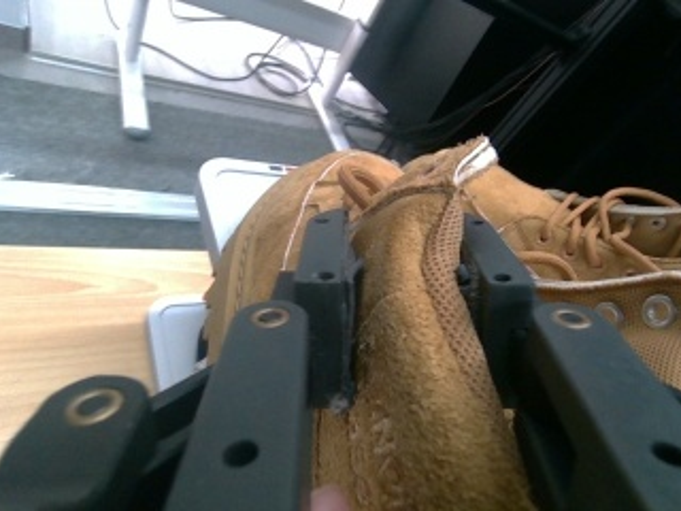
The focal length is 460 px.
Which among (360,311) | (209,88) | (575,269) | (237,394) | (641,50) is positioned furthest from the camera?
(209,88)

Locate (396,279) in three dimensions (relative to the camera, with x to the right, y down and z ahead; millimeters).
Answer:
(11, 5, 91)

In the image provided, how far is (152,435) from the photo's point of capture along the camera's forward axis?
0.063 meters

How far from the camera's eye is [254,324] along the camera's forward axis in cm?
7.5

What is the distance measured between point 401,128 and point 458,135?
0.260 meters

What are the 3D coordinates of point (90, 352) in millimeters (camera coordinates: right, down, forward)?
(-186, 72, 353)

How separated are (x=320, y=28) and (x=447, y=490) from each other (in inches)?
72.65

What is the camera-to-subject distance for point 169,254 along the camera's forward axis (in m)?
0.438

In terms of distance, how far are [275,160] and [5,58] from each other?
79.0cm

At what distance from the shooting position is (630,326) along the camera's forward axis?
0.447ft

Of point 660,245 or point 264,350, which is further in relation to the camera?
point 660,245

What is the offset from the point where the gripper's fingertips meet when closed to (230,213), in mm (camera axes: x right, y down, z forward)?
(-78, -26, 155)

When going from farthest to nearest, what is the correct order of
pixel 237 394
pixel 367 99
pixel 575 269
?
pixel 367 99
pixel 575 269
pixel 237 394

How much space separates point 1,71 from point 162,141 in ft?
1.404

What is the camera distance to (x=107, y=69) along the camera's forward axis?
149.0cm

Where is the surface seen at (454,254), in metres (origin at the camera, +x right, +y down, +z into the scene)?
(0.023, 0.000, 0.093)

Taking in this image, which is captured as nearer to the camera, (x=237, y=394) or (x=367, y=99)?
(x=237, y=394)

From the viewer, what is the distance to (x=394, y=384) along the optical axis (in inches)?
3.23

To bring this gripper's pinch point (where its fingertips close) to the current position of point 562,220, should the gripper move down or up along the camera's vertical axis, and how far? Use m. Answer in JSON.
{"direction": "up", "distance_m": 0.024}

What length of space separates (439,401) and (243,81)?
191.2 centimetres

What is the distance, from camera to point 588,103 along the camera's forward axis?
1.318m

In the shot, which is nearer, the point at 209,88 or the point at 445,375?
the point at 445,375

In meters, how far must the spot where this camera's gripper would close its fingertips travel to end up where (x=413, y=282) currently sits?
0.021

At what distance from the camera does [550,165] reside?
1.451m

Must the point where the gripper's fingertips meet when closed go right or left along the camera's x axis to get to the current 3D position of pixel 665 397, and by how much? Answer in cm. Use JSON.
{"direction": "right", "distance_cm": 2.5}

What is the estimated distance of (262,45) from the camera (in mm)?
2055

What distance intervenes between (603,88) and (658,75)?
0.145 m
